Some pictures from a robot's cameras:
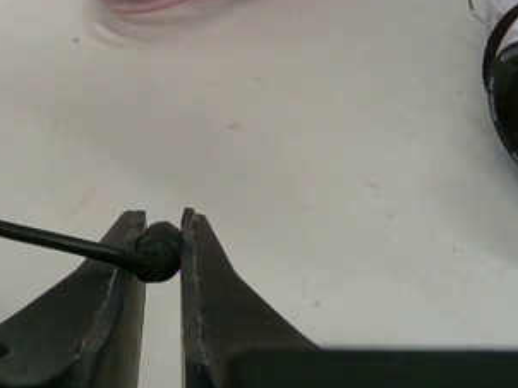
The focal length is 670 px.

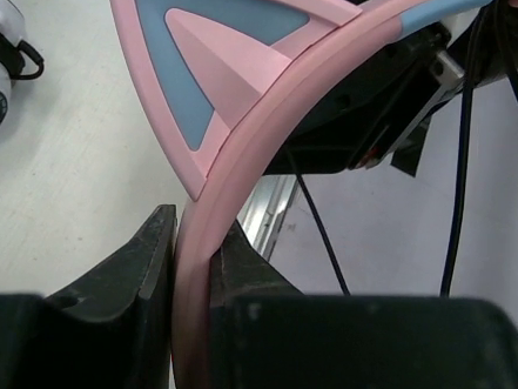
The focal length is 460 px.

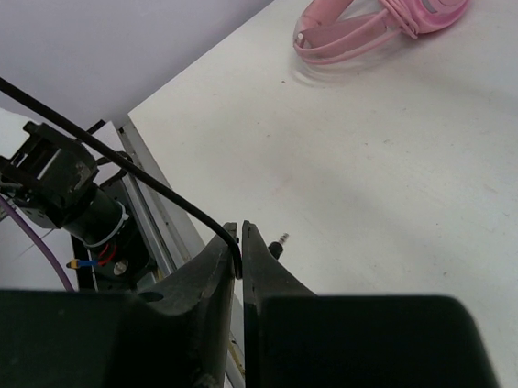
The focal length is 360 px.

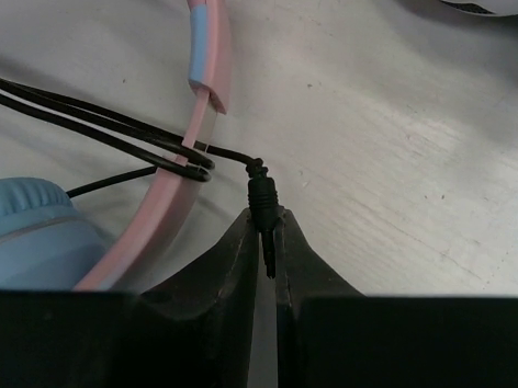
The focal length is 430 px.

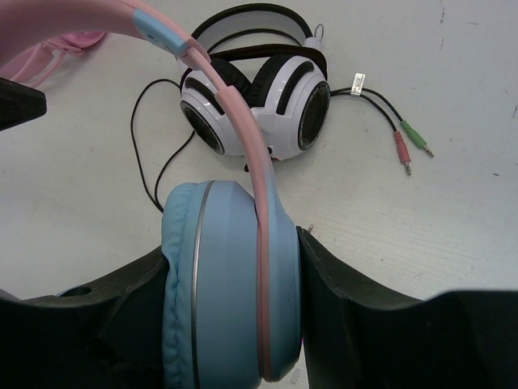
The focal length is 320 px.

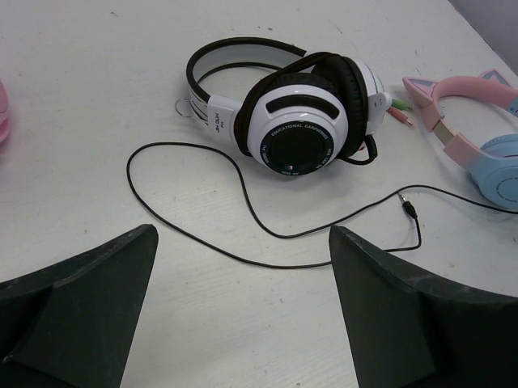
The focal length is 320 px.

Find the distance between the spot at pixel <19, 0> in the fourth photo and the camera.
0.193 m
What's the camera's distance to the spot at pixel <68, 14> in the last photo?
0.382 m
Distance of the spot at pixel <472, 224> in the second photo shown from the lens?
0.544 m
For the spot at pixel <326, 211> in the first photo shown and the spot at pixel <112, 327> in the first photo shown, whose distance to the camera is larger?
the spot at pixel <326, 211> in the first photo shown
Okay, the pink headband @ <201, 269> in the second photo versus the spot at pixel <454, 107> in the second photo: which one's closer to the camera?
the pink headband @ <201, 269> in the second photo
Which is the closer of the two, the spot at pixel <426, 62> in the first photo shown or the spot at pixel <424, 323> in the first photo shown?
the spot at pixel <424, 323> in the first photo shown
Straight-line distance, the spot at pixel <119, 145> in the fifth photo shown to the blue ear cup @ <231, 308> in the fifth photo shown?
0.368 m
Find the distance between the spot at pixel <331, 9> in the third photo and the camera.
0.502 m
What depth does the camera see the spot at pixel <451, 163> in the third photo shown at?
0.303 m
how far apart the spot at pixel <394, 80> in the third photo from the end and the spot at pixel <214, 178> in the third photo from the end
0.079 m
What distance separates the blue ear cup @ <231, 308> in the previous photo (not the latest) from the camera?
0.097 m
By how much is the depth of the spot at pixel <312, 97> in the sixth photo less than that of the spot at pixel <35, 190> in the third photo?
0.070 m
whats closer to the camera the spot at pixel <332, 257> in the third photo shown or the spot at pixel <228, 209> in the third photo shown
the spot at pixel <332, 257> in the third photo shown
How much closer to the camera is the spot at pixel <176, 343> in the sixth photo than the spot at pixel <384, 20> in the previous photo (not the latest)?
0.115 m
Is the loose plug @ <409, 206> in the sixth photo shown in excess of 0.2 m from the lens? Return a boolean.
true
